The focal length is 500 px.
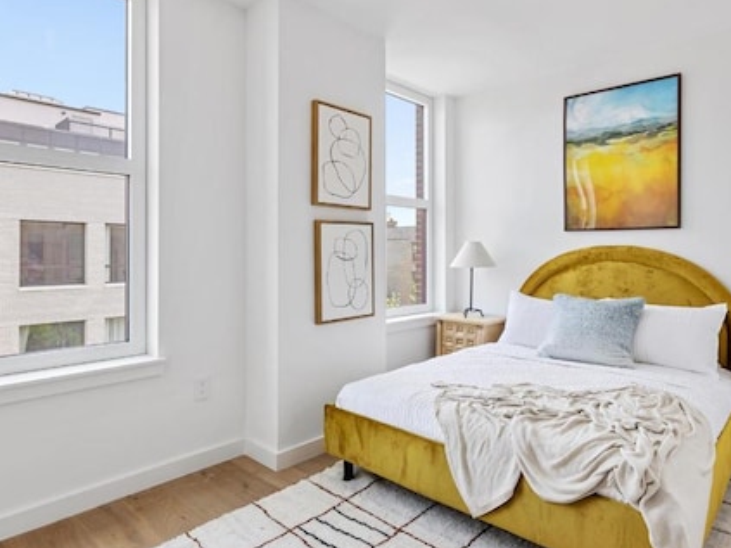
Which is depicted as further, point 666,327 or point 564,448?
point 666,327

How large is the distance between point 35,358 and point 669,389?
2.98 metres

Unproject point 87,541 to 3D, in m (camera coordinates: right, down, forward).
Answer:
(-1.14, 1.11, 2.14)

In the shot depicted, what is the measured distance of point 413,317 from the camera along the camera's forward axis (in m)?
4.04

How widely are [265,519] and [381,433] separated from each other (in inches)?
24.5

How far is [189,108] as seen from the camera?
9.08ft

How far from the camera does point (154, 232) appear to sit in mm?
2669

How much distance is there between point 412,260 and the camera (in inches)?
168

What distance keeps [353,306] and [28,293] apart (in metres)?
1.66

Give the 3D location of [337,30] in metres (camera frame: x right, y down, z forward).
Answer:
(-0.16, -1.47, 3.07)

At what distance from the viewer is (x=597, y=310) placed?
2939 millimetres

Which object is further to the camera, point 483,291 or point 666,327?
point 483,291

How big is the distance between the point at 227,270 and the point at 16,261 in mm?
966

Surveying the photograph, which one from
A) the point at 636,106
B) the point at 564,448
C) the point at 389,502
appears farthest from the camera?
the point at 636,106

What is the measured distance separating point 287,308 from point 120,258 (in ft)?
2.90

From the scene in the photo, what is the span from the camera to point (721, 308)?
276 cm

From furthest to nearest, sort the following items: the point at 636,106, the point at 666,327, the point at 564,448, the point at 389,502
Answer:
the point at 636,106
the point at 666,327
the point at 389,502
the point at 564,448

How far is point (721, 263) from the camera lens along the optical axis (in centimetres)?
298

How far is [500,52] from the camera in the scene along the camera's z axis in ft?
11.2

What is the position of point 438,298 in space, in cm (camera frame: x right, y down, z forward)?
(66, 22, 441)

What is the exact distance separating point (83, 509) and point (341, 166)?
7.19 feet

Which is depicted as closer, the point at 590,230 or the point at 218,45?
the point at 218,45

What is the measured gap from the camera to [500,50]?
11.1ft
